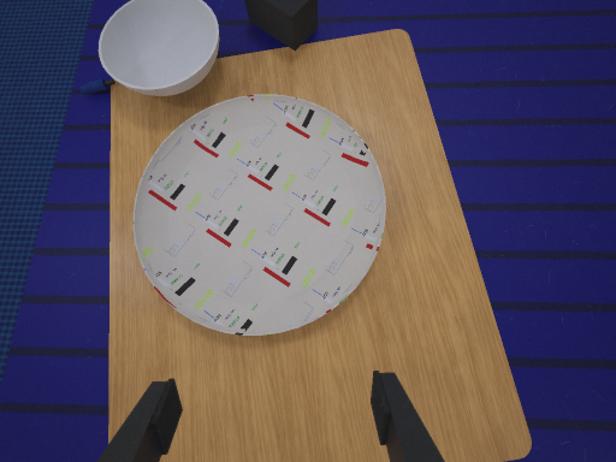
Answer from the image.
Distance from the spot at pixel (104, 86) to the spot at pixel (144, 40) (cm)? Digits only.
7.4
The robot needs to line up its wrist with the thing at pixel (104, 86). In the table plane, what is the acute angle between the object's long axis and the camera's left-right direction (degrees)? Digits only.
16
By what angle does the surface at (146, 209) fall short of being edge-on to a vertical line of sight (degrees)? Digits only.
53
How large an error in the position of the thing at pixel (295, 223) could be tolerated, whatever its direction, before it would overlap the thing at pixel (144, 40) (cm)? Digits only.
2.9
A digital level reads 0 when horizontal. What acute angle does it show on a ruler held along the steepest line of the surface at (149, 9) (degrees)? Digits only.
67
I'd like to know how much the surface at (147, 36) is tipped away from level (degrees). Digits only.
43
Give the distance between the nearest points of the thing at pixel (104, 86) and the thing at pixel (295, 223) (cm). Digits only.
11.7
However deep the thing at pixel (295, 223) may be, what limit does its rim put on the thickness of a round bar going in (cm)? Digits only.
24.7
